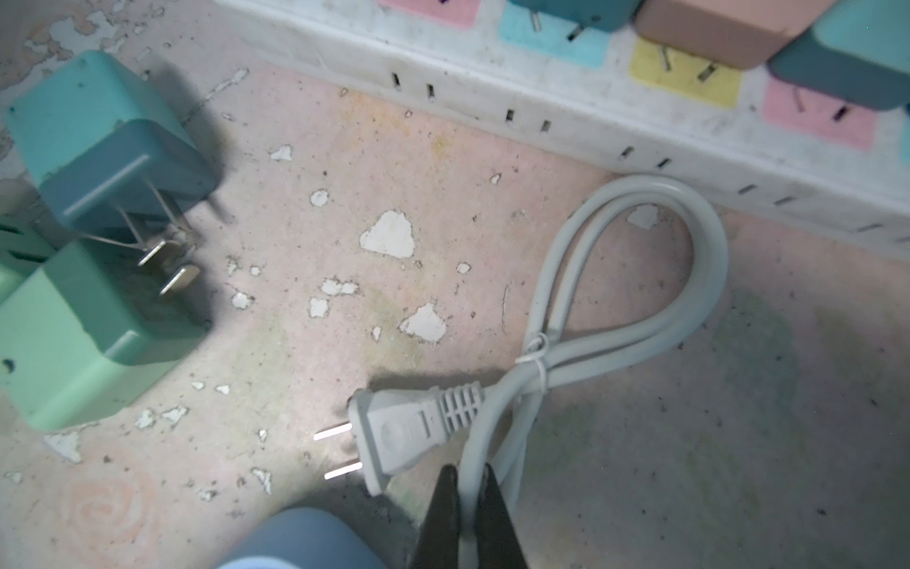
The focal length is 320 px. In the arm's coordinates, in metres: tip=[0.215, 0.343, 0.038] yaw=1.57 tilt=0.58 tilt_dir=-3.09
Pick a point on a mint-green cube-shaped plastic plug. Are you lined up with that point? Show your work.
Mint-green cube-shaped plastic plug: pixel (93, 336)
Where the gripper would land: (461, 450)
Gap right in the image: about -0.114 m
Gap up in the image: about 0.040 m
Image right, in the arm's axes = (cos(yaw), sin(yaw)) = (cos(1.57), sin(1.57)) = (0.001, 1.000)
Image up, in the arm's axes = (-sin(yaw), cos(yaw)) = (-1.000, 0.001)
Move = gap right * image right + gap up * image up = -0.114 * (0.001, 1.000) + 0.040 * (-1.000, 0.001) = (-0.040, -0.114) m
Goal = tip + move = (0.215, 0.343) + (-0.040, -0.114) = (0.175, 0.229) m
Length of the move = sqrt((-0.040)^2 + (-0.114)^2) = 0.121 m
Lined up (within 0.02 m)? 0.121 >= 0.02, so no
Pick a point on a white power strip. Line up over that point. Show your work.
White power strip: pixel (627, 127)
Where the gripper would land: (461, 450)
Gap right in the image: about 0.054 m
Gap up in the image: about 0.101 m
Image right, in the arm's axes = (cos(yaw), sin(yaw)) = (cos(1.57), sin(1.57)) = (0.001, 1.000)
Image up, in the arm's axes = (-sin(yaw), cos(yaw)) = (-1.000, 0.001)
Move = gap right * image right + gap up * image up = 0.054 * (0.001, 1.000) + 0.101 * (-1.000, 0.001) = (-0.101, 0.054) m
Goal = tip + move = (0.215, 0.343) + (-0.101, 0.054) = (0.114, 0.397) m
Length of the move = sqrt((-0.101)^2 + 0.054^2) = 0.115 m
Lined up already (within 0.02 m)? 0.115 >= 0.02, so no
